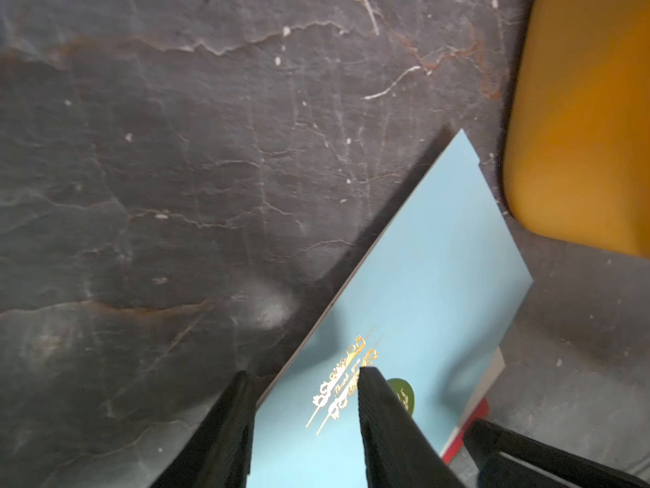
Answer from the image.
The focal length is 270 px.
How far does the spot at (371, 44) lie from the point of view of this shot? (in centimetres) Looks like 10.5 centimetres.
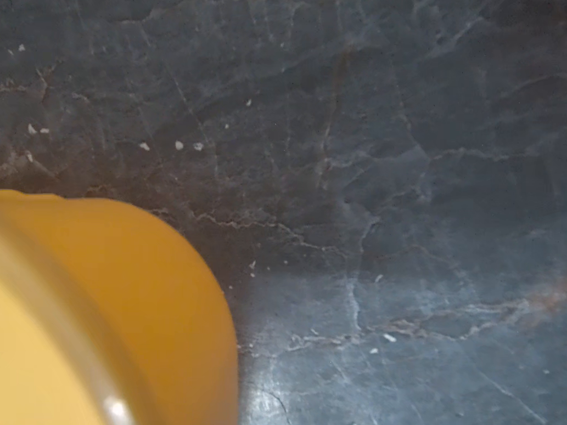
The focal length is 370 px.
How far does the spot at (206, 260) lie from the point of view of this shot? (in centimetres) Looks like 13.9 centimetres.
